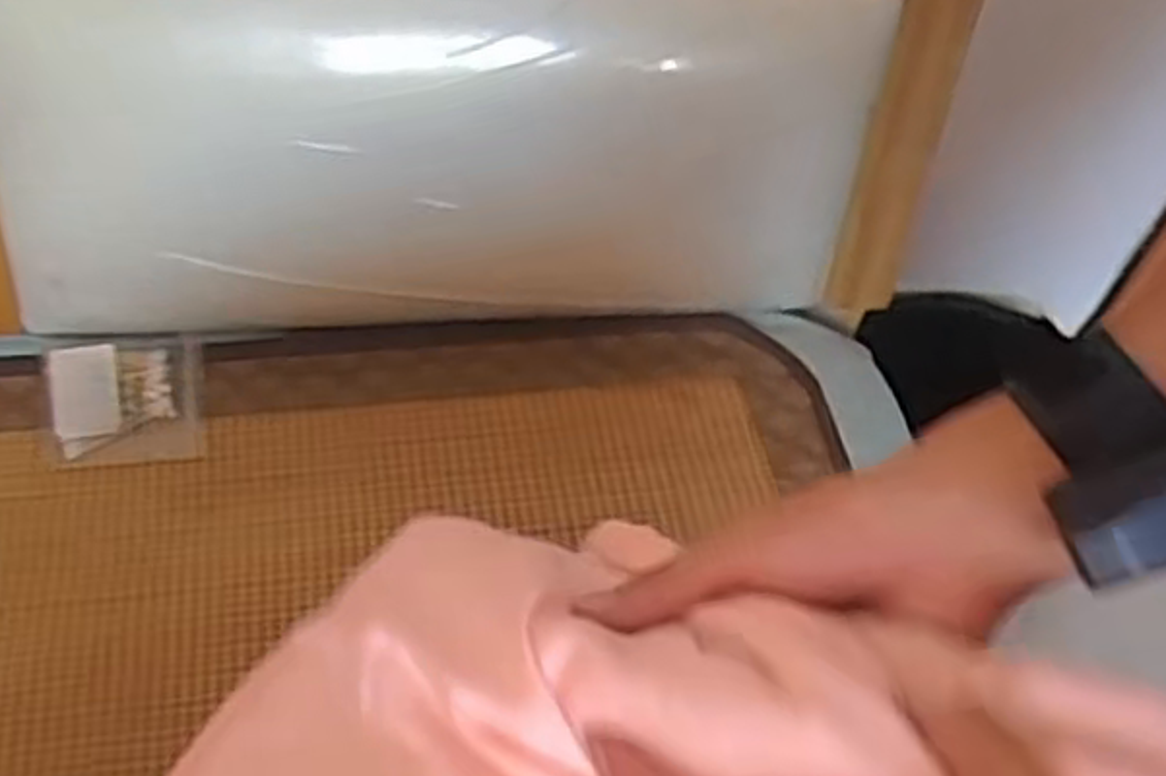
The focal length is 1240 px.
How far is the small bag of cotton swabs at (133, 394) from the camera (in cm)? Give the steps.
Edges: (49, 402), (201, 402)
Real size: about 9.7 cm
Apparent size = 201 - 49 = 152 px
Depth = focal length * real size / apparent size = 1240 * 9.7 / 152 = 79.1 cm
